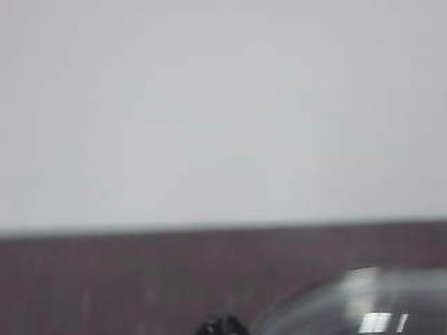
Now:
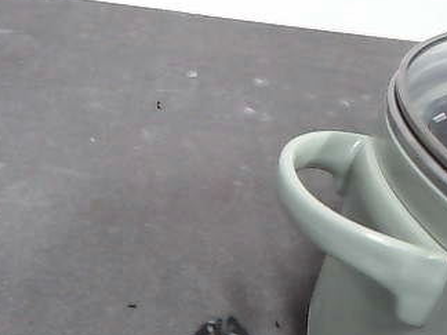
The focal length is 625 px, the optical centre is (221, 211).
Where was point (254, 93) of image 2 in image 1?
[144, 312]
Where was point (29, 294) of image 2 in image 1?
out of view
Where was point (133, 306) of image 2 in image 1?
out of view
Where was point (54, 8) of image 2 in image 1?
out of view
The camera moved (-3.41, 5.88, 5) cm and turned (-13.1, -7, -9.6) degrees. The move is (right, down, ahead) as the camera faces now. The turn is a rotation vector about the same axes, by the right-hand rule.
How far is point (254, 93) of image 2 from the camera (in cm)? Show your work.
In image 1: (144, 312)
Lens distortion: small
With the camera's turn undone = (144, 312) rotated by (13.1, 7, 9.6) degrees = (217, 161)
Parallax in y = 161 − 93 = 68 px
Pixels from centre = 161 − 211 = -50 px
Depth = (focal length × move down − pixels from centre × move ahead) ÷ parallax = (625 × 5.88 − (-50) × 5) ÷ 68 = (3675 − (-250)) ÷ 68 = 3925 ÷ 68 = 57.7 cm
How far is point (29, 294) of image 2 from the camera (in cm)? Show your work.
In image 1: out of view, so can't triangulate
Depth by eye ≈ 31.7 cm
